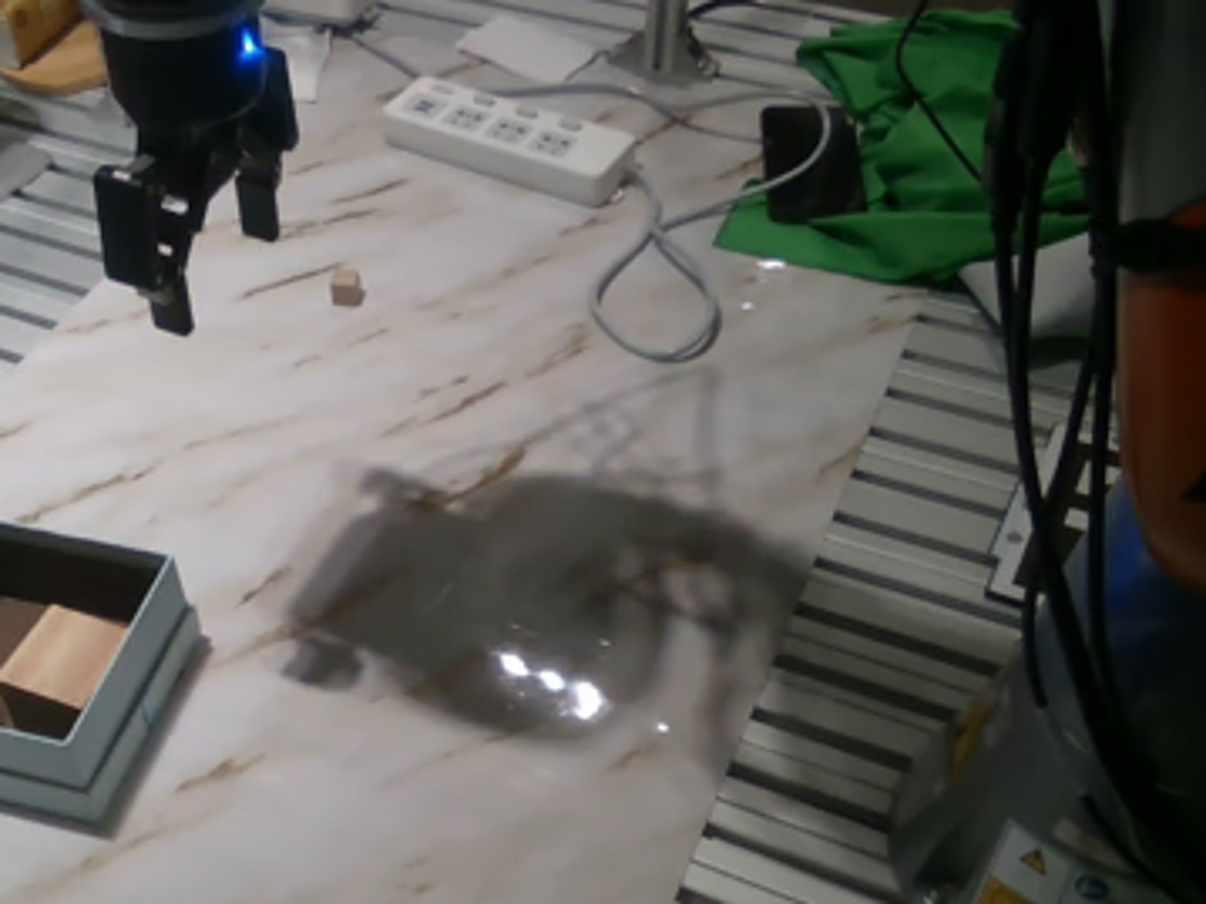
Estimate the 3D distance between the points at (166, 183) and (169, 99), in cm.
5.4
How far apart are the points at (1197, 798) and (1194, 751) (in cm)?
2.3
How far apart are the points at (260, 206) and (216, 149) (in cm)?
9.3
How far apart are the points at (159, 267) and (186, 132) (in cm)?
6.5
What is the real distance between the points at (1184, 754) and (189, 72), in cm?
53.4
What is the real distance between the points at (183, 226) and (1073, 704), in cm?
47.5
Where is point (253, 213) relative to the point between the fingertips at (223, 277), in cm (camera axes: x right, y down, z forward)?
1.5, -3.9, 1.6
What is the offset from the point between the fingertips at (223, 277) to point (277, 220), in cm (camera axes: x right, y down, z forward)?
2.8, -3.4, 1.3
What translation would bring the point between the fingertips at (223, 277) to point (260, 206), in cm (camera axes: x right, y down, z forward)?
1.9, -4.1, 1.0
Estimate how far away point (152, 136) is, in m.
0.738
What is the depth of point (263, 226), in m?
0.861
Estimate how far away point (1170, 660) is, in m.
0.665
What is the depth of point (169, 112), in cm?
72.6
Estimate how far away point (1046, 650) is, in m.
0.697
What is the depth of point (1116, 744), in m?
0.672
